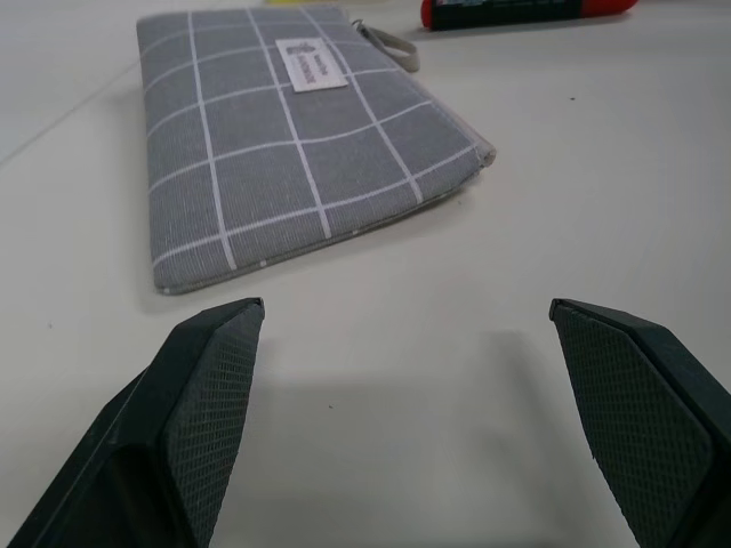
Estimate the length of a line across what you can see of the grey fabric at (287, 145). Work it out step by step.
True span ≈ 13.2 cm
Edge pixels: (148, 155), (473, 134)
Span in pixels = √((473 - 148)² + (155 - 134)²) = 326 px
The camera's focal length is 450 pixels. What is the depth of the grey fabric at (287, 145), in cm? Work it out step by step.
Depth = focal length · true span / span in pixels = 450 · 13.2 / 326 = 18.2 cm
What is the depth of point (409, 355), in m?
0.124
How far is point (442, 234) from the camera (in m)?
0.155
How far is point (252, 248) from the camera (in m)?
0.150
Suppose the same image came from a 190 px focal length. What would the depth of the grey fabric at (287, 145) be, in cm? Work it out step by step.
Depth = focal length · true span / span in pixels = 190 · 13.2 / 326 = 7.7 cm
